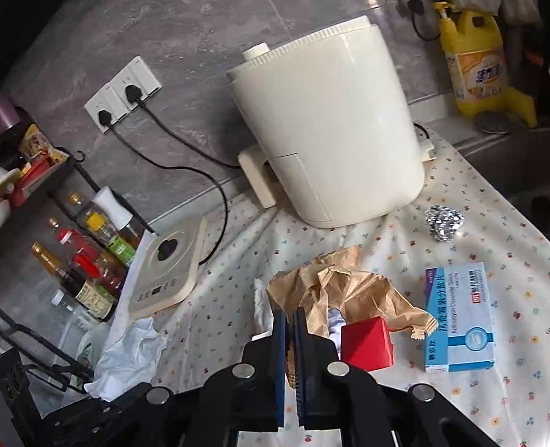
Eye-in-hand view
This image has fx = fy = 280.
Operator: ok so the blue medicine box at pixel (459, 319) and the yellow detergent bottle at pixel (477, 66), which one is further away from the camera in this shot
Reply in plain English.
Robot: Between the blue medicine box at pixel (459, 319) and the yellow detergent bottle at pixel (477, 66), the more distant from the lens is the yellow detergent bottle.
Operator: Estimate the distance that separates the foil ball at pixel (443, 221) and the yellow detergent bottle at pixel (477, 66). I need it in centimeters. Reply in plain English.
Robot: The vector from the foil ball at pixel (443, 221) to the yellow detergent bottle at pixel (477, 66) has a length of 36 cm.
Operator: Report the point-to-point distance between the point at (196, 26) and the blue medicine box at pixel (459, 319). I need it in centimeters. Reply in plain English.
Robot: The real-world distance between the point at (196, 26) and the blue medicine box at pixel (459, 319) is approximately 58 cm.
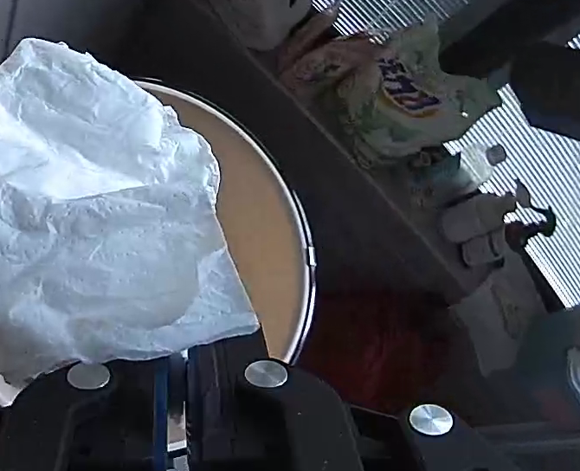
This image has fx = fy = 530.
Operator: ok so the point at (383, 102) and the crumpled white tissue at pixel (84, 221), which one is further away from the camera in this shot
Reply in plain English.
Robot: Between the point at (383, 102) and the crumpled white tissue at pixel (84, 221), the more distant from the lens is the point at (383, 102).
Operator: Estimate the distance that separates the cream round bin at pixel (270, 190) and the crumpled white tissue at pixel (84, 221). I need it in centimeters. Reply in plain English.
Robot: The vector from the cream round bin at pixel (270, 190) to the crumpled white tissue at pixel (84, 221) has a length of 28 cm.
Operator: Report the point-to-point distance between the point at (60, 288) and the point at (383, 102). I need it in centimeters. Reply in plain English.
Robot: The real-world distance between the point at (60, 288) and the point at (383, 102) is approximately 73 cm.
